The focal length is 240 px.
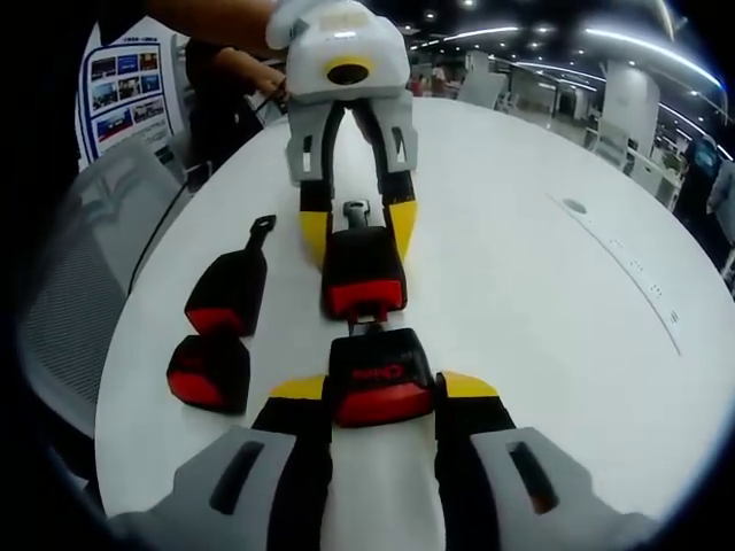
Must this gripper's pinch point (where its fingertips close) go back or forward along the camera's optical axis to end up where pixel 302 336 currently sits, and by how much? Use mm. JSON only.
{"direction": "forward", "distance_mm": 31}

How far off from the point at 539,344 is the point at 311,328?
0.161m

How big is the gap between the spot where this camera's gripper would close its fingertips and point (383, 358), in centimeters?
2.3

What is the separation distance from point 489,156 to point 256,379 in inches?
19.64

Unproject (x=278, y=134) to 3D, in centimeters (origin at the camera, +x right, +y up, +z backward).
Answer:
(-32.5, 47.5, -69.2)

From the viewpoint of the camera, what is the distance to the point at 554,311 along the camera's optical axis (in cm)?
15.5

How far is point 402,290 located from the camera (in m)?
0.150

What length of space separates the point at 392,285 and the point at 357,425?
83 mm

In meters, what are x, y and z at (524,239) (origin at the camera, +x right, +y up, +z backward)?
(0.161, 0.036, -0.223)

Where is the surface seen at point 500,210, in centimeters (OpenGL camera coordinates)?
(15.6, 7.7, -26.3)

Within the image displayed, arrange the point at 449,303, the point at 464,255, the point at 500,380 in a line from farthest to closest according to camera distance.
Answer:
1. the point at 464,255
2. the point at 449,303
3. the point at 500,380

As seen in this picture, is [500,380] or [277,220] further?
[277,220]

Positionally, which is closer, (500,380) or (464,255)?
(500,380)

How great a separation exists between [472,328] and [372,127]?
0.161 meters

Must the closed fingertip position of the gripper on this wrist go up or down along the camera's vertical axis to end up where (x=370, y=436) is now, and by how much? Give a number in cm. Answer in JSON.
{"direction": "down", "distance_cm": 2.4}

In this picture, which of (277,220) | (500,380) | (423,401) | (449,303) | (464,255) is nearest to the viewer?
(423,401)

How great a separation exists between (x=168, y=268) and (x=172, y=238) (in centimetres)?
8.4

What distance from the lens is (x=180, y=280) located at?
203 millimetres

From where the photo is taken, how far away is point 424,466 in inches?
3.67

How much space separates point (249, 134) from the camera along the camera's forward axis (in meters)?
0.963

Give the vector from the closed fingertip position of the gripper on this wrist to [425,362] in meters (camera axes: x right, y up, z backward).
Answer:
(0.022, 0.017, 0.011)

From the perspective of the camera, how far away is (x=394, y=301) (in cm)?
15.2

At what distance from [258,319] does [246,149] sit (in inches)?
26.53

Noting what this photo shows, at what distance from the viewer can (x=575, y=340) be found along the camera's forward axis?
0.438 ft

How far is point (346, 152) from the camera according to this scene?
440 millimetres

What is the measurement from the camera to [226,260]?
0.551ft
